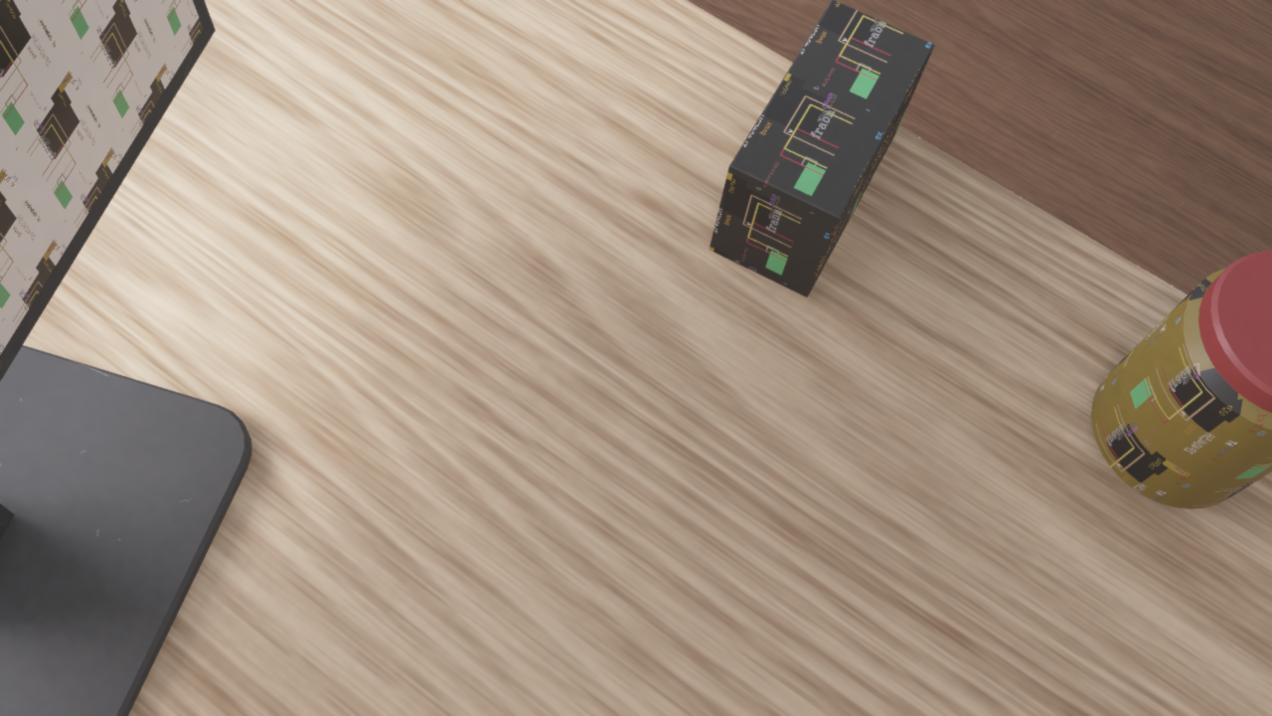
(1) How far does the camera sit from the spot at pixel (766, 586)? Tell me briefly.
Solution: About 22.4 in from the camera.
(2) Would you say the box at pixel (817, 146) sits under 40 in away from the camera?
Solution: yes
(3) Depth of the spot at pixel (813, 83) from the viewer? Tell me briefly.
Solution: Depth: 23.9 in.
